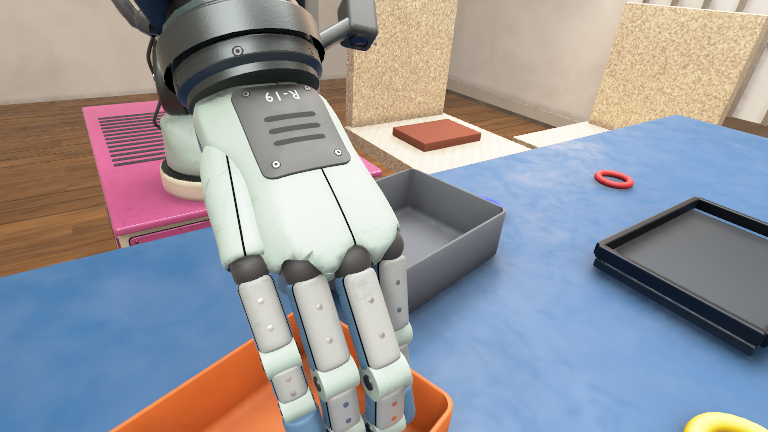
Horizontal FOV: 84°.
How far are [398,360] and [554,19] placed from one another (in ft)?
11.723

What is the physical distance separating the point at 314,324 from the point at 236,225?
0.041 metres

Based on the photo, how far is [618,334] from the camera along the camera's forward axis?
0.355 metres

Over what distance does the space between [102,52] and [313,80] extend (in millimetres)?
3908

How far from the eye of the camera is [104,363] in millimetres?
297

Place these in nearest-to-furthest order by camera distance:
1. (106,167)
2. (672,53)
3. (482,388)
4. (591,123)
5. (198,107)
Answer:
(198,107)
(482,388)
(106,167)
(672,53)
(591,123)

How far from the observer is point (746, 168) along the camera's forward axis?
2.366 feet

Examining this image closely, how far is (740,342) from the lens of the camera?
0.342 metres

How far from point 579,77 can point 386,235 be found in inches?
134.30

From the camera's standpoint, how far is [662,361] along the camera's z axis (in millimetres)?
332

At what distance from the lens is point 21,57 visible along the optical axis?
299.2 centimetres

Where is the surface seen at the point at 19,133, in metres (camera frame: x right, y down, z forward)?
(-2.237, -0.506, 2.607)

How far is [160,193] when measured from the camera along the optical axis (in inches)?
30.90

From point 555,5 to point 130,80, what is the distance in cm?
334.2

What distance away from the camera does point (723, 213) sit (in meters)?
0.514

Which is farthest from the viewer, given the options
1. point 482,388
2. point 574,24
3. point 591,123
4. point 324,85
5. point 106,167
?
point 324,85

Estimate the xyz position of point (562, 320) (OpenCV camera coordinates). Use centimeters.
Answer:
(15.4, 9.0, 36.5)

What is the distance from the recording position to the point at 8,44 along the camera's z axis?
292.5 centimetres

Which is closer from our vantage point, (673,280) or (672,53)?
(673,280)

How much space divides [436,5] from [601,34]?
1941 millimetres

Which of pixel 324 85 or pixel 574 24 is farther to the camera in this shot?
pixel 324 85

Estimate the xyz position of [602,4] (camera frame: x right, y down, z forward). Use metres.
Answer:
(1.459, -1.412, 2.836)

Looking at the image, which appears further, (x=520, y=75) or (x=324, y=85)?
(x=324, y=85)
